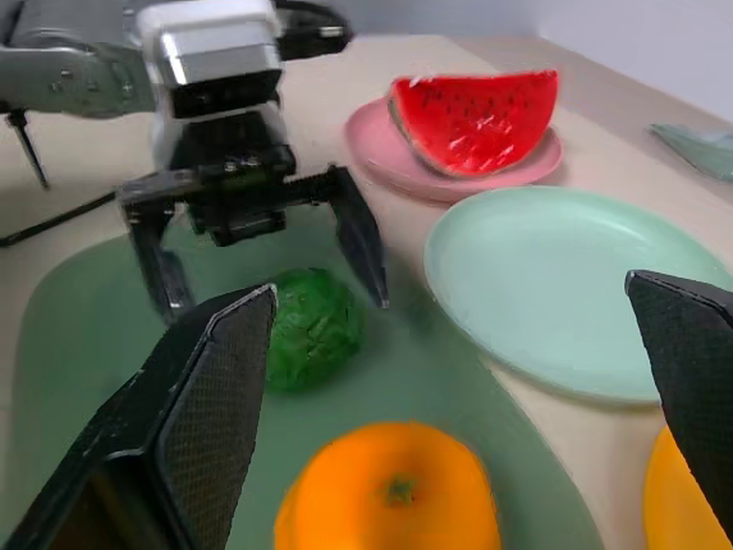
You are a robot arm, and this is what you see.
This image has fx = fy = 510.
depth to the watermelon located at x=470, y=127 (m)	0.423
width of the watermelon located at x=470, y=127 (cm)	8.0
